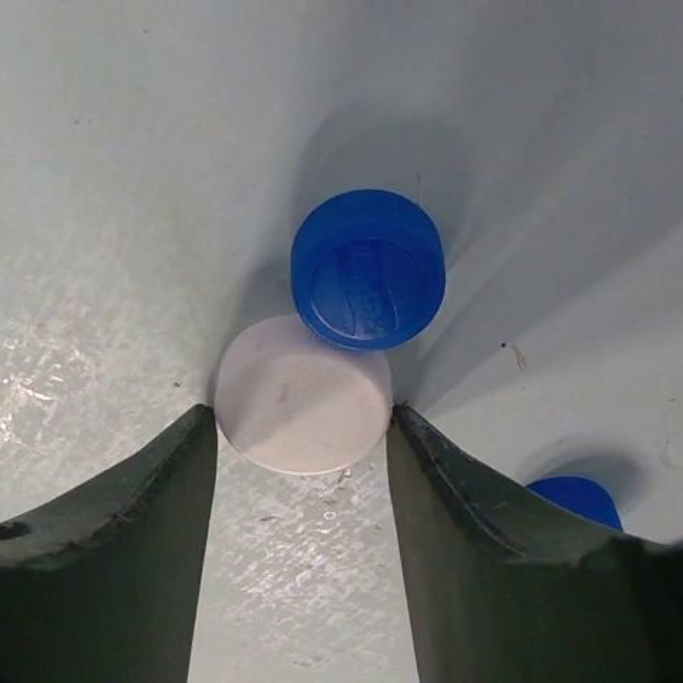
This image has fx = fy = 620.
Is the measured width of the blue cap near (366, 256) above 0.7 inches?

Yes

Down or up in the picture: which way must the blue cap near (366, 256) go to end up at the white cap near (303, 394)?

Down

